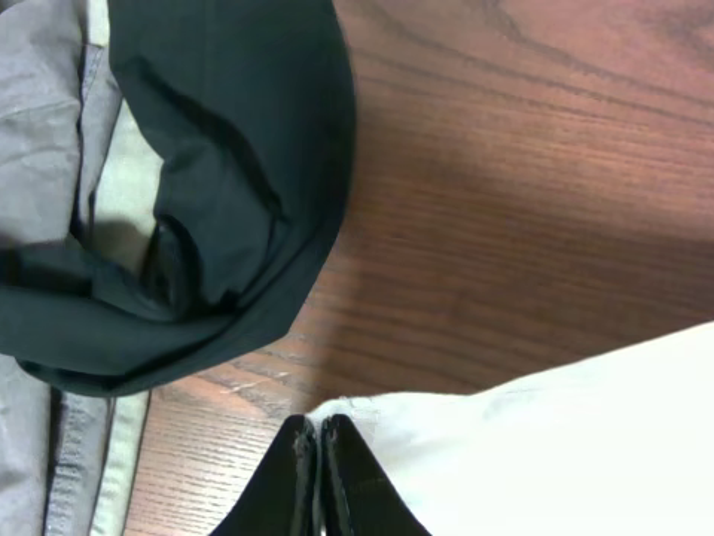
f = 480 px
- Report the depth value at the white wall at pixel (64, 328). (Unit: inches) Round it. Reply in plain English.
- This photo doesn't show any white wall.
- How much distance separates the camera from the dark garment at pixel (225, 134), in inches? Round it. Reply in plain English.
- Maybe 10 inches.
- i need the depth for the surface at (610, 209)
(Unit: inches) Round it. Reply in plain English.
- Roughly 11 inches from the viewpoint.
- Could you estimate how far the white cloth at pixel (583, 432) is from the camera, in inches? Round it. Reply in plain English.
- Its depth is about 10 inches.
